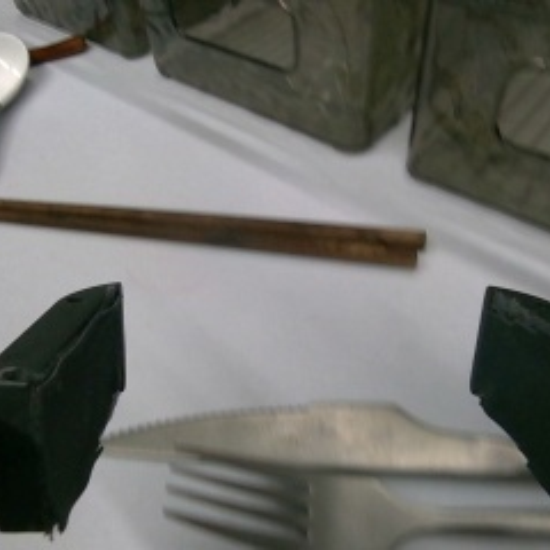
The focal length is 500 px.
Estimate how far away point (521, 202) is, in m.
0.189
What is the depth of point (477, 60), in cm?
16.6
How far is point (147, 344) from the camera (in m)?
0.177
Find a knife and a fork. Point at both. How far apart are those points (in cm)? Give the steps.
Knife: pixel (342, 438), depth ≈ 14.7 cm
Fork: pixel (326, 509), depth ≈ 13.5 cm
Offset in the image plane ≈ 1.7 cm
Depth offset = 14.7 - 13.5 = 1.2 cm
Distance = sqrt(offset in the image plane^2 + depth offset^2) = sqrt(1.7^2 + 1.2^2) = 2.1 cm
